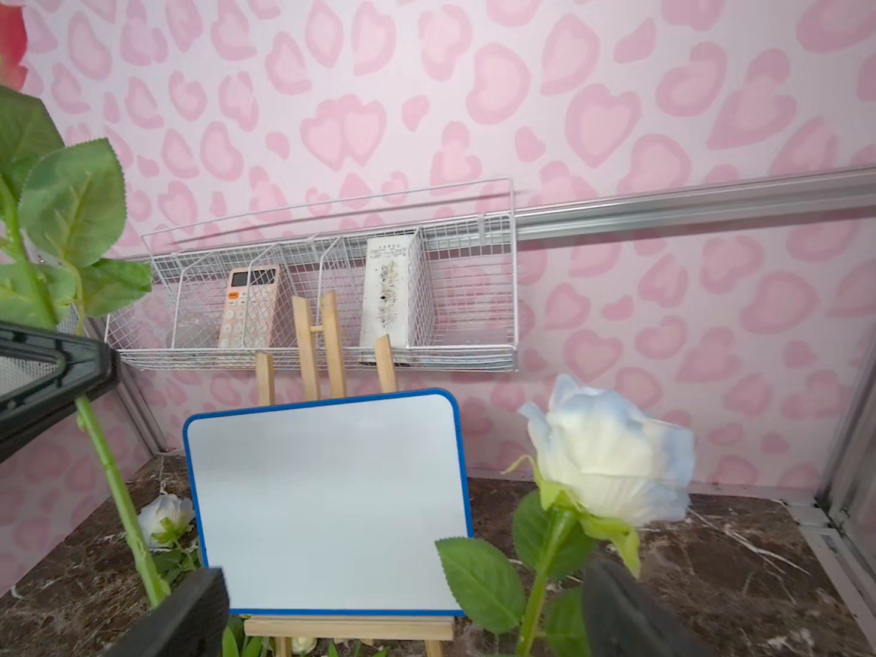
The blue-edged whiteboard width (mm)? Answer in JSON. Answer: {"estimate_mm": 210}
Which sits in front relative to the camera, the pink tulip or the blue-edged whiteboard? Answer in JSON. Answer: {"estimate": "pink tulip"}
